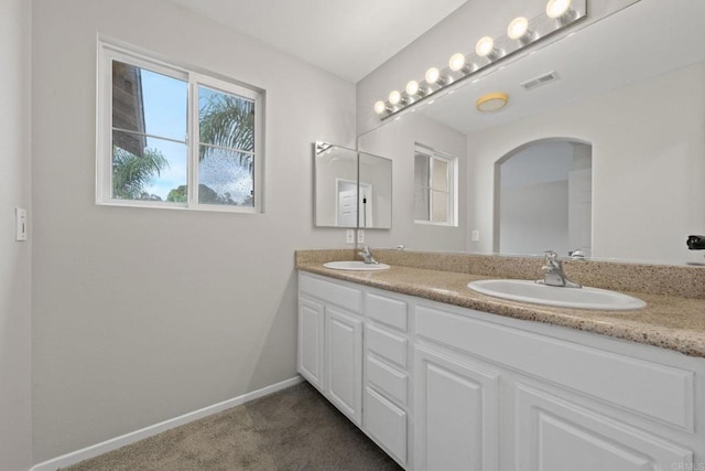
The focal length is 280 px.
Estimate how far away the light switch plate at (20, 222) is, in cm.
110.7
